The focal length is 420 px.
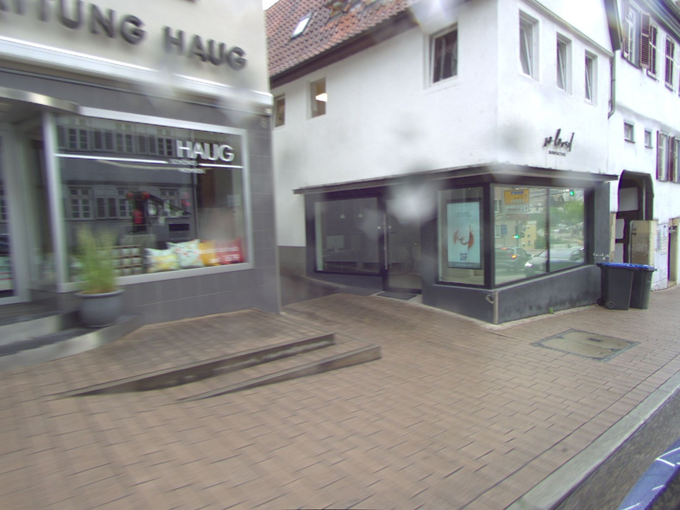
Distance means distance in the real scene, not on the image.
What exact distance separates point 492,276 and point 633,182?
10.5 metres

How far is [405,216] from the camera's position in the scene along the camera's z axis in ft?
41.7

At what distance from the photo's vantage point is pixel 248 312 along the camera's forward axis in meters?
6.71

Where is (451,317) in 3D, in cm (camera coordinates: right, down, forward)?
(197, 106, 754)

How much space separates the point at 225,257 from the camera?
6643mm

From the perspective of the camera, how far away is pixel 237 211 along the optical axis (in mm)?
7072

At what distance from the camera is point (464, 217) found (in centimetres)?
1141

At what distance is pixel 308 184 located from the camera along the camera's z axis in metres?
10.8

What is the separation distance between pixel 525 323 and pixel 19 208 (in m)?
7.89

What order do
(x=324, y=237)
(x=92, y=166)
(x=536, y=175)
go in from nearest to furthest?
1. (x=536, y=175)
2. (x=92, y=166)
3. (x=324, y=237)

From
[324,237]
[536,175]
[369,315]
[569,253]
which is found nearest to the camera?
[369,315]

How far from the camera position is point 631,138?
471 inches

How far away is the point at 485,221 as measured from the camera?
24.7ft

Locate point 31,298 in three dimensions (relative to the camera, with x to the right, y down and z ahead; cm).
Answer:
(-412, 56, 555)

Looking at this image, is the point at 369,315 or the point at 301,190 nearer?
the point at 369,315

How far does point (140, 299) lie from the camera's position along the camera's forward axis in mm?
5664

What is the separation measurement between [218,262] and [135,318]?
5.21 ft

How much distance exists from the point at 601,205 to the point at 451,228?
3575 mm

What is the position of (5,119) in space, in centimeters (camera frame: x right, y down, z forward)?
(-428, -167, 529)

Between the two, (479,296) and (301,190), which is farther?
(301,190)

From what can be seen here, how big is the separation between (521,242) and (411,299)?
2.42 meters

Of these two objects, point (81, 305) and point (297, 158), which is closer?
point (81, 305)

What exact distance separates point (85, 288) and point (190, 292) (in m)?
1.48
